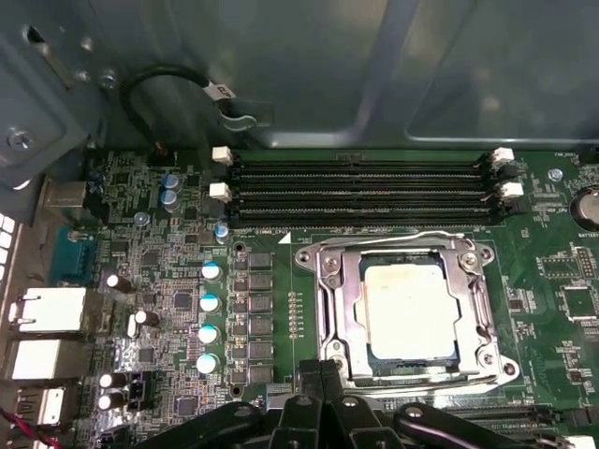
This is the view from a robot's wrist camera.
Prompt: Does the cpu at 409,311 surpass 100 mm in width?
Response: No.

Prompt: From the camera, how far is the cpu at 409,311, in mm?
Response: 171 mm.

